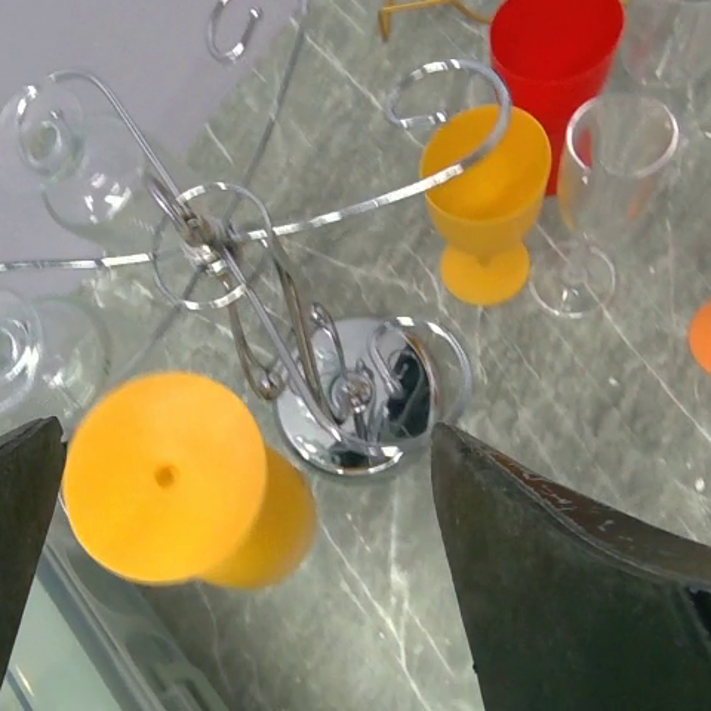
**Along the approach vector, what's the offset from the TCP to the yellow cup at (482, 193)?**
33.1 centimeters

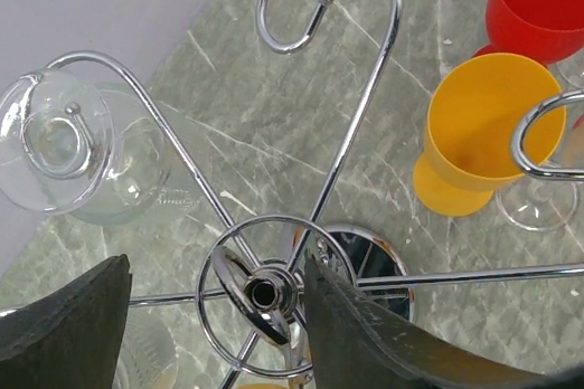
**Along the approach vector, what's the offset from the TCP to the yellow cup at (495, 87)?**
20.8 centimeters

